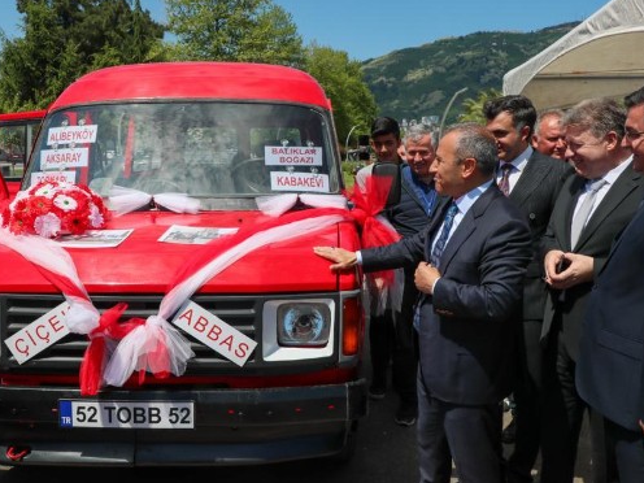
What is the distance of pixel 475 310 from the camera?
2.80 m

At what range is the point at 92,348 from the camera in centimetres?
300

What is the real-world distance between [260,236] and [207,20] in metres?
41.2

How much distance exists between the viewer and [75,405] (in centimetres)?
304

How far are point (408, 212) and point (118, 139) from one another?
6.79 feet

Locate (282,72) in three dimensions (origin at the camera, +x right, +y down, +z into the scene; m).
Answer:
(-0.28, -1.21, 5.02)

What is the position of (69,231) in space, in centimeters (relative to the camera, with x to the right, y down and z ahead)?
(-126, -5, 347)

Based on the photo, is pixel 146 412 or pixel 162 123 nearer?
pixel 146 412

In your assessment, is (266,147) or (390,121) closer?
(266,147)

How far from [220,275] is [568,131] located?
5.89ft

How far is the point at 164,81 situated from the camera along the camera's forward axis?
15.1 feet

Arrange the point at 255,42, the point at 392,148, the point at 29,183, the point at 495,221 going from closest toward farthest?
the point at 495,221 < the point at 29,183 < the point at 392,148 < the point at 255,42

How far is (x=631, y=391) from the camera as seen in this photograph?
2422mm

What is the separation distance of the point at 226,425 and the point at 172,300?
60 centimetres

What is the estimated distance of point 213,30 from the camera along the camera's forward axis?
42.3 metres

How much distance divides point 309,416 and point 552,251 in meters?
1.40

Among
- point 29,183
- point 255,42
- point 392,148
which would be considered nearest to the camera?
point 29,183

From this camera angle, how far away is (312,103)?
4.68 m

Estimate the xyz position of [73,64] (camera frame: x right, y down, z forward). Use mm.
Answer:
(-13248, -9444, 37015)

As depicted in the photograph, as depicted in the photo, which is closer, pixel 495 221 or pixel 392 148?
pixel 495 221

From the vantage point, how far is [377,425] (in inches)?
198

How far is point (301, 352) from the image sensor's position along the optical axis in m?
3.15

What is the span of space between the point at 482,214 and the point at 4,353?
2172 mm
